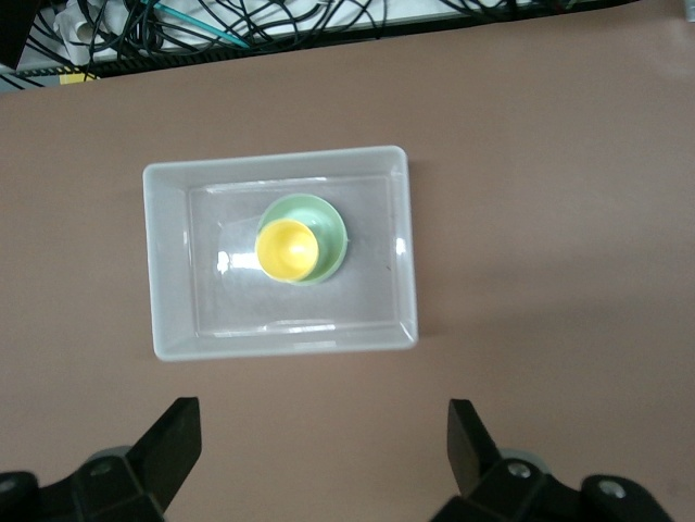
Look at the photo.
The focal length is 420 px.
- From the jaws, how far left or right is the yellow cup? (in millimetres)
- 71 millimetres left
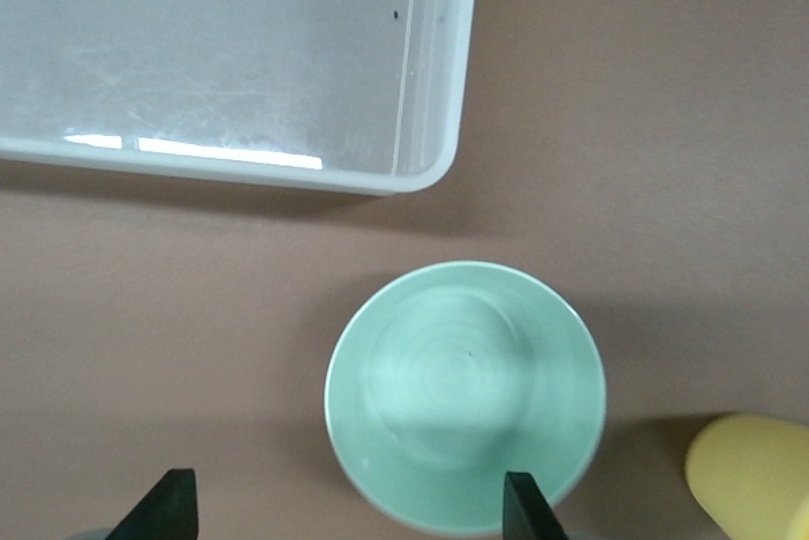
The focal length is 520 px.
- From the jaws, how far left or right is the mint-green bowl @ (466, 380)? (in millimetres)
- 53 millimetres right
